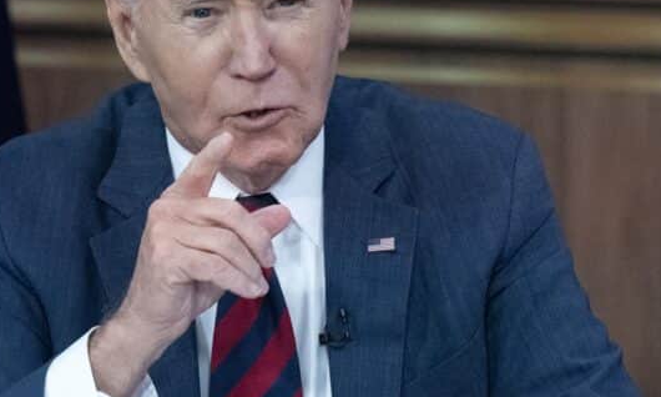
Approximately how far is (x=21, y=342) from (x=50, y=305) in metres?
0.10

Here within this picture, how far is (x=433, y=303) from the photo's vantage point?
4.94 metres

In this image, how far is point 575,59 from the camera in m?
8.60

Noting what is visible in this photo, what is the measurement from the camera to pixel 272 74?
458 cm

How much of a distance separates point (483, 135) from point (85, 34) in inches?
126

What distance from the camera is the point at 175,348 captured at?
4.74 meters

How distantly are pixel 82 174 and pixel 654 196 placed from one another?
3.77m

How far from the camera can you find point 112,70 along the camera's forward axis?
8.35 metres

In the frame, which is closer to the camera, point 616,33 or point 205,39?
point 205,39

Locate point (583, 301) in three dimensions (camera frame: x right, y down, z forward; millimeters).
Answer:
(345, 140, 4940)

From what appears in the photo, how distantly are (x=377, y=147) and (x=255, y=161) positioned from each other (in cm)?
56

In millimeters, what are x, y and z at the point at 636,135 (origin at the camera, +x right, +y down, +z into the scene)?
(731, -150, 8644)

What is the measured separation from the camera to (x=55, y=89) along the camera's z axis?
27.5 feet

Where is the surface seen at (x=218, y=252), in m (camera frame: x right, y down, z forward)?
(-0.13, 0.06, 4.11)

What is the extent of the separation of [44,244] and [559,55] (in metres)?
3.84

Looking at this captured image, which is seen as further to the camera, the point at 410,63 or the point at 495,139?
the point at 410,63

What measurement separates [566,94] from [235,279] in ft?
15.0

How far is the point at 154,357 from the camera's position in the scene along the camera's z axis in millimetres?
4249

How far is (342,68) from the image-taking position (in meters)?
8.45

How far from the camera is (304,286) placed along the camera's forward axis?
4898 millimetres

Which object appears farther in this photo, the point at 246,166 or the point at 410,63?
the point at 410,63
